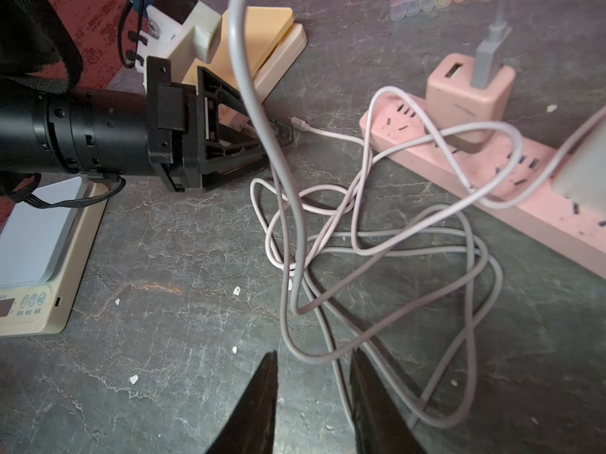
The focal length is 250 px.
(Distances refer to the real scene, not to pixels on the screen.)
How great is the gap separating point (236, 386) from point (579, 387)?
0.686 ft

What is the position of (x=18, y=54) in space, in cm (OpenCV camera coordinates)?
(-15.9, -9.0, 14.5)

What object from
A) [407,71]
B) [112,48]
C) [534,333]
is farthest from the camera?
[112,48]

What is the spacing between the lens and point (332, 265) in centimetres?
20.4

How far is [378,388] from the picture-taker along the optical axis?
7.5 centimetres

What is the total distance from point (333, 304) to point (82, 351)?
10.27 inches

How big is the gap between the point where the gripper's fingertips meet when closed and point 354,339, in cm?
9.1

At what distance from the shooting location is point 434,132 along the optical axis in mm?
161

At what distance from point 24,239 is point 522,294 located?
0.498m

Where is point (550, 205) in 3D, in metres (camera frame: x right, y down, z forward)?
(0.142, -0.012, 0.142)

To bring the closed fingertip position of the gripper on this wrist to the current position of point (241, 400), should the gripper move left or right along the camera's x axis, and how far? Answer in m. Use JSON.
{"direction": "left", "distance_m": 0.021}

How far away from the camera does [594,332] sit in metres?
0.137

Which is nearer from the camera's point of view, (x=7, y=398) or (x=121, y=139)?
(x=121, y=139)

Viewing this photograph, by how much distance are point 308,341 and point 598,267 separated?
17.8cm

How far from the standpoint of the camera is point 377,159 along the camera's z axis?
21.3cm

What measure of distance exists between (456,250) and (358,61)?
0.219 metres

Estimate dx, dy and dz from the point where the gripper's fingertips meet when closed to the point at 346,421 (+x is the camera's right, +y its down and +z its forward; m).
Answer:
(0.025, 0.067, 0.067)

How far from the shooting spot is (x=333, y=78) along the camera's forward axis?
0.283m

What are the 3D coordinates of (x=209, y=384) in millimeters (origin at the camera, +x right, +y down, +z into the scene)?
(-73, 116, 204)

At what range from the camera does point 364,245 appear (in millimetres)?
201

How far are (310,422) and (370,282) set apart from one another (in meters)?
0.096

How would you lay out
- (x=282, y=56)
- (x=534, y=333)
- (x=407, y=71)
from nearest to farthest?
(x=534, y=333) < (x=407, y=71) < (x=282, y=56)

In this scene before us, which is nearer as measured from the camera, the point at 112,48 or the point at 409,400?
the point at 409,400

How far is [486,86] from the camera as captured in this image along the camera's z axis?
131mm

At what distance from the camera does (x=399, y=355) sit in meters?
0.166

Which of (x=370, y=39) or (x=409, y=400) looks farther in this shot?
(x=370, y=39)

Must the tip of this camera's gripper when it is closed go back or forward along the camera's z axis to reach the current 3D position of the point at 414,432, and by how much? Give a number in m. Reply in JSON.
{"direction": "forward", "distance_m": 0.054}
